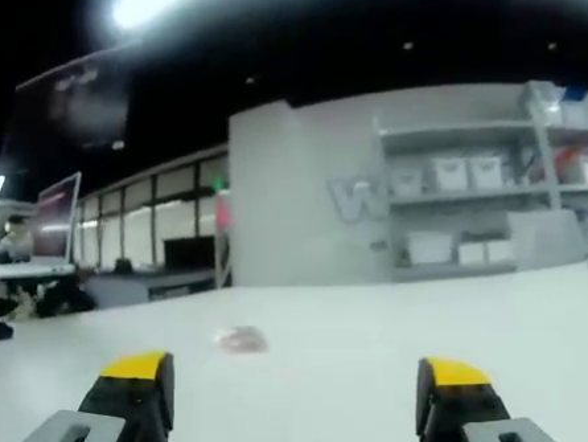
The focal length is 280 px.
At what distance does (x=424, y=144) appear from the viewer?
2358 mm

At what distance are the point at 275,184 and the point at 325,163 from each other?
587mm

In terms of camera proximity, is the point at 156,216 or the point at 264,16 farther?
the point at 156,216

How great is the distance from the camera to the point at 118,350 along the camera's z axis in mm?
364

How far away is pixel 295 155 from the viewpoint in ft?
9.908

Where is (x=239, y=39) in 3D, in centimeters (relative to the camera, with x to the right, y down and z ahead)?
(-48.4, -166.8, 214.5)

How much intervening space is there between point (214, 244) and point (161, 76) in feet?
6.434

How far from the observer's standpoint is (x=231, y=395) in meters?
0.259

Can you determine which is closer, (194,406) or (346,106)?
(194,406)

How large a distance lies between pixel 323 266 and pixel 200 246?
4.616ft

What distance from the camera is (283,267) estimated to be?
288.3 cm

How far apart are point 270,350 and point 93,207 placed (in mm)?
5957

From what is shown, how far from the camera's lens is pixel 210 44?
85.27 inches

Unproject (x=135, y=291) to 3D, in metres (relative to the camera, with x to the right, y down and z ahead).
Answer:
(-1.359, 0.598, 2.078)

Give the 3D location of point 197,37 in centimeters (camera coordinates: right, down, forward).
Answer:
(-86.2, -167.5, 204.7)

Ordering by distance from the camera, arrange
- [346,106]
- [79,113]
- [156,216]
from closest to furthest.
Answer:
[79,113] → [346,106] → [156,216]

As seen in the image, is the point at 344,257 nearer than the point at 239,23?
No

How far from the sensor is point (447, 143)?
2307 mm

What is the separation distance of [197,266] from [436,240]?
8.198 feet

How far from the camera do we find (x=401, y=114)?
2.745 meters

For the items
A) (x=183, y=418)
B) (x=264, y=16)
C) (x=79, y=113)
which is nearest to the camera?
(x=183, y=418)

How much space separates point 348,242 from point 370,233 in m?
0.245

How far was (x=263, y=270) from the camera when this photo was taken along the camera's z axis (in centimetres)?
291.0
